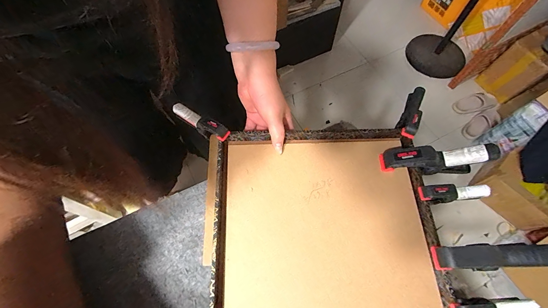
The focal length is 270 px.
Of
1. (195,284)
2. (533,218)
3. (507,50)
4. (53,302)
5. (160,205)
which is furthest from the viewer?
(507,50)

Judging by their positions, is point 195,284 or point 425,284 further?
point 195,284

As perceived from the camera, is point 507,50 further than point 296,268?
Yes

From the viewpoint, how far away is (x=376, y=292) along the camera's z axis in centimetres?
36.3

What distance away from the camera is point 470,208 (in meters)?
1.264

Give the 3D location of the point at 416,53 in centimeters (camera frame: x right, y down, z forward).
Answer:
(90.3, -63.4, 167.6)

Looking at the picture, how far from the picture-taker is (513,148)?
1159 mm

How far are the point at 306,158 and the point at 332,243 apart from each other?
0.456 ft

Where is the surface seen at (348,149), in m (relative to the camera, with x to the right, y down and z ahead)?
(0.126, -0.008, 0.449)

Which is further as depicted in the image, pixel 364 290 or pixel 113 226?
pixel 113 226

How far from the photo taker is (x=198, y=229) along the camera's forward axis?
44.6cm

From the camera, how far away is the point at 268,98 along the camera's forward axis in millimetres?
421

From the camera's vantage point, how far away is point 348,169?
43.5cm

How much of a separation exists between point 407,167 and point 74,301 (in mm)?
512

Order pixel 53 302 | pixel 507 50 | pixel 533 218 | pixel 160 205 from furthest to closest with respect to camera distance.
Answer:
pixel 507 50 > pixel 533 218 > pixel 160 205 > pixel 53 302

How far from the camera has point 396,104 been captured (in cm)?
142.5

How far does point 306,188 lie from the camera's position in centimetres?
42.1

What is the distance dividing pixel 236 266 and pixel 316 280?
0.113 m

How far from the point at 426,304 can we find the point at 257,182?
0.947 ft

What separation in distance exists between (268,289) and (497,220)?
1.297 m

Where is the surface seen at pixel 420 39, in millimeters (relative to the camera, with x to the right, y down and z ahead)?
(954, -747, 1723)

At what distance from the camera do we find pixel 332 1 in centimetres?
136.1

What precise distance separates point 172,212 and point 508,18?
71.42 inches
